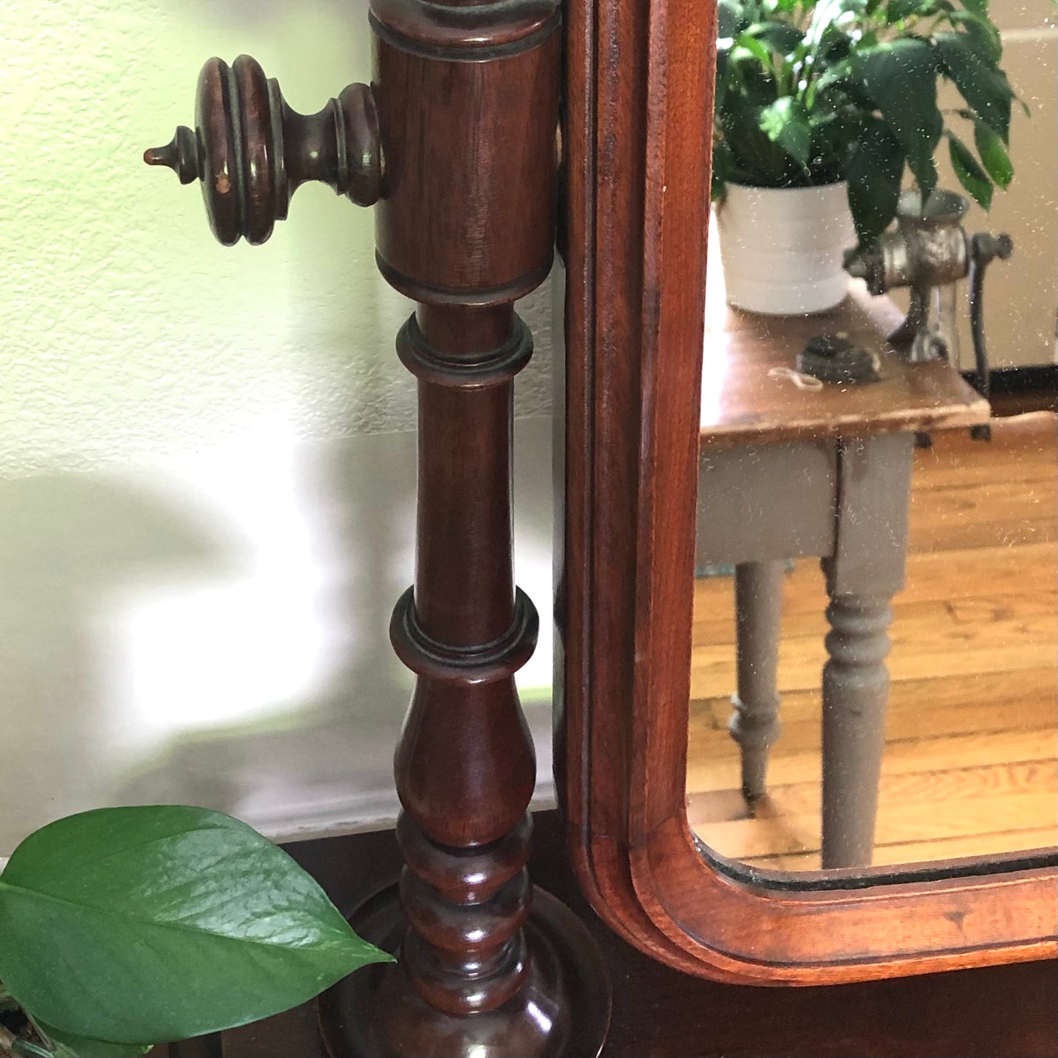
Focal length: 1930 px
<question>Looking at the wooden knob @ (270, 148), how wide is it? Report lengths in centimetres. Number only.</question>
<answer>5.2</answer>
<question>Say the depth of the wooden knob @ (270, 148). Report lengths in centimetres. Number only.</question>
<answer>55.4</answer>
